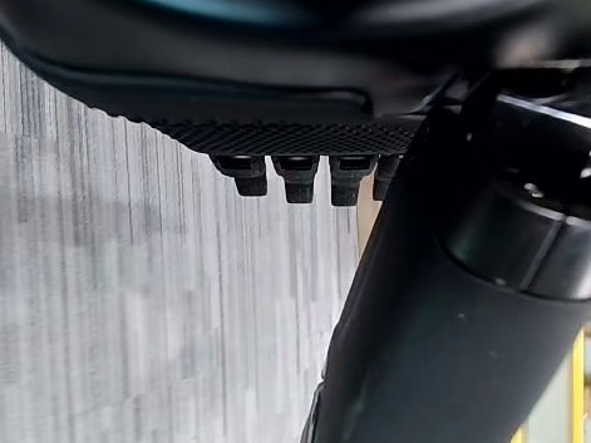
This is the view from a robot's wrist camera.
Q1. Quick one: depth of the surface at [170, 193] (inches)?
A1. 32.4in

Q2. Estimate how far the surface at [360, 433] lies from the surface at [170, 193] in the physical scene. In inches, please.
A2. 32.1in

Q3. Give me the direct distance from the surface at [286, 293] to the surface at [385, 315]. In inches, please.
A3. 41.8in

Q4. How far away does the surface at [286, 293] sit from the point where this was shot (inches)?
A4. 43.2in

Q5. Out of the surface at [193, 364] and the surface at [48, 132], which one is the farther away?
A5. the surface at [193, 364]

Q6. How far is it from the surface at [193, 364] over to the surface at [335, 375] (inches)?
A6. 34.2in

Q7. What is the depth value of the surface at [335, 375] (inches)?
A7. 2.5in

